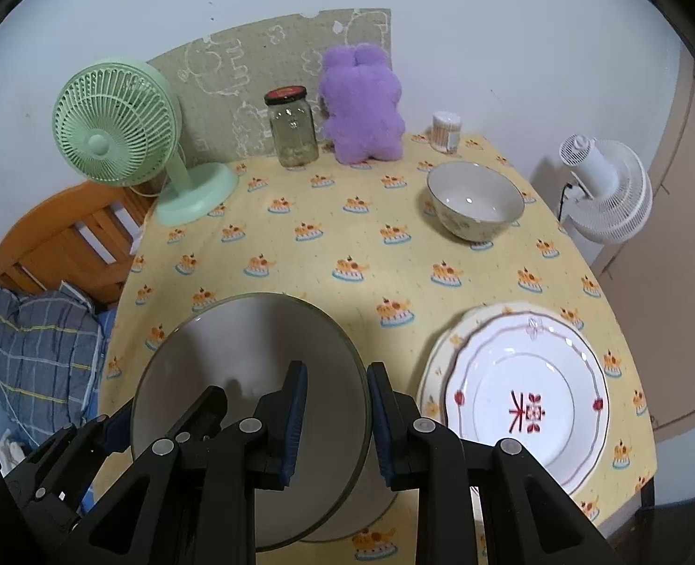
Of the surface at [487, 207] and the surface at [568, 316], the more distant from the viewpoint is the surface at [487, 207].
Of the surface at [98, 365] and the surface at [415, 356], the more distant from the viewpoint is the surface at [98, 365].
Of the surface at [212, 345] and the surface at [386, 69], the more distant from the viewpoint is the surface at [386, 69].
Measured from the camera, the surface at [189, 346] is one hundred forty millimetres away.
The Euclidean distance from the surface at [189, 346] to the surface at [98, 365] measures eight hundred millimetres.
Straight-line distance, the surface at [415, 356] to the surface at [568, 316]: two hundred twelve millimetres.
